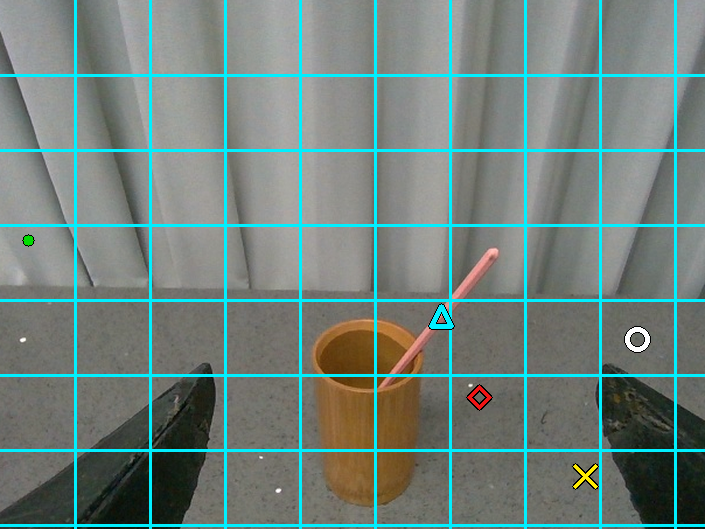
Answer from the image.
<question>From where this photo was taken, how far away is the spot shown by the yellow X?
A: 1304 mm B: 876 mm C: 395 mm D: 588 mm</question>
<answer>C: 395 mm</answer>
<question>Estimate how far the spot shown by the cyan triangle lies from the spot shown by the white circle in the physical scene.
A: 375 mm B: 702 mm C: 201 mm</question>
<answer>A: 375 mm</answer>
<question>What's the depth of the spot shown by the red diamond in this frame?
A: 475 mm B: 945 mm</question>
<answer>A: 475 mm</answer>
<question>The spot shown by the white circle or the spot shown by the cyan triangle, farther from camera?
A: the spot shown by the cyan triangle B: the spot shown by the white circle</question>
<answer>B: the spot shown by the white circle</answer>
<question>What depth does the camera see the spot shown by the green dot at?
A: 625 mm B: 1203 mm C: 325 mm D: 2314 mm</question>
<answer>A: 625 mm</answer>
